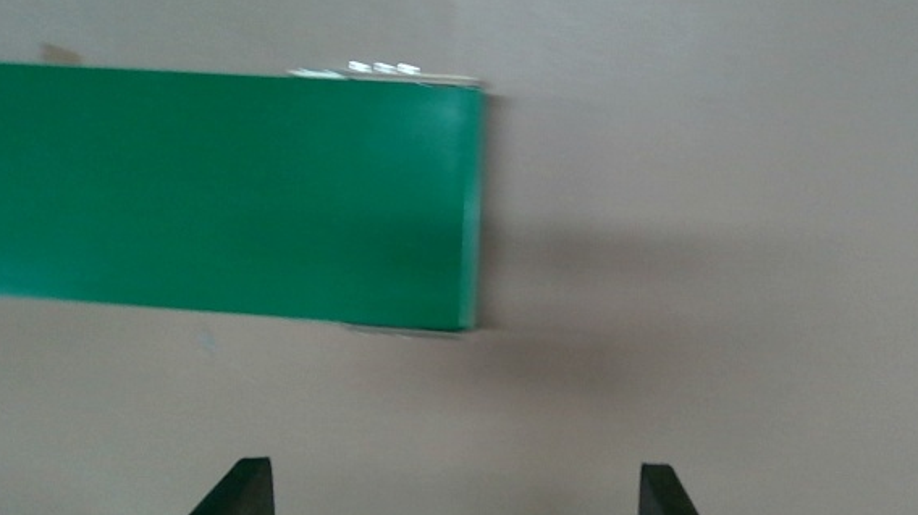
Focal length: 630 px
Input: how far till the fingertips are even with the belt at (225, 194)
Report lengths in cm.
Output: Approx. 22.5 cm
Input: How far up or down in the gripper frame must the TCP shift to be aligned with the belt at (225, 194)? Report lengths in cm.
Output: Up: 6.9 cm
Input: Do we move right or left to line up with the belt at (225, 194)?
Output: Left
